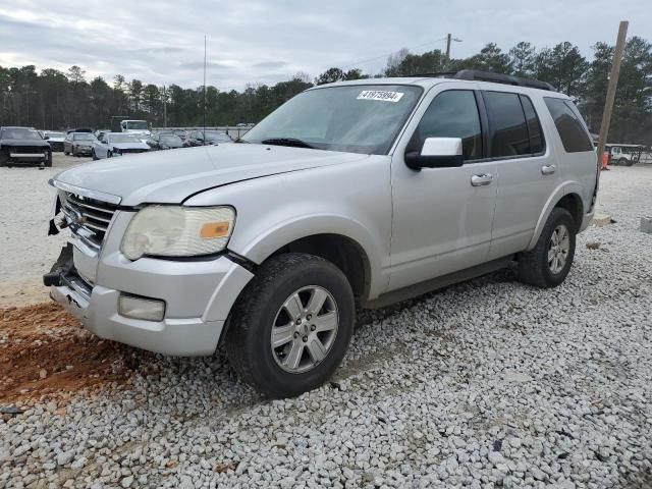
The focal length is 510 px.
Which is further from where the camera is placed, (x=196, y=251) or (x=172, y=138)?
(x=172, y=138)

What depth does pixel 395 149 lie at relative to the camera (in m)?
3.23

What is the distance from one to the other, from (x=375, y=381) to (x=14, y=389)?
2.08 metres

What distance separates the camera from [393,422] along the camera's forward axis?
271 cm

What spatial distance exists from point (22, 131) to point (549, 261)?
74.5 ft

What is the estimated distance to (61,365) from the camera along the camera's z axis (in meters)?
3.20

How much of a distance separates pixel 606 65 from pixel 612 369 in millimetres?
71395

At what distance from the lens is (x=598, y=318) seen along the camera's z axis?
14.3ft

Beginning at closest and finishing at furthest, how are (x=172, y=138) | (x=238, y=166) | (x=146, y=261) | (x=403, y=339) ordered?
(x=146, y=261), (x=238, y=166), (x=403, y=339), (x=172, y=138)

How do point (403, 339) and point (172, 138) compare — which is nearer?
point (403, 339)

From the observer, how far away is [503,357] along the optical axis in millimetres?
3533

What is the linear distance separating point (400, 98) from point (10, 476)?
3.08 m

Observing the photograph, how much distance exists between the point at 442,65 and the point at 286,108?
145 ft

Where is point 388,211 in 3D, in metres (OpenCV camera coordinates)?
(0.39, -0.20, 3.15)

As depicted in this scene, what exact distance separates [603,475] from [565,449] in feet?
0.65

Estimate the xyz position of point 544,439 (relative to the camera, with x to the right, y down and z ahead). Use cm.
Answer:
(111, 99, 259)

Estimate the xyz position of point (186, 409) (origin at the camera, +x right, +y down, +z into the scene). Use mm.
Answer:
(-763, 902, 2799)

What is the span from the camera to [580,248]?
23.4 ft

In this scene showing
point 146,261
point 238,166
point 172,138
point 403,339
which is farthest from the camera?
point 172,138

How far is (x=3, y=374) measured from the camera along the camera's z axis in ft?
10.0

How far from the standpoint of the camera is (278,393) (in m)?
2.78

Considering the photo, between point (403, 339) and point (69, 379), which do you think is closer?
point (69, 379)

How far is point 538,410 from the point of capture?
2859 mm
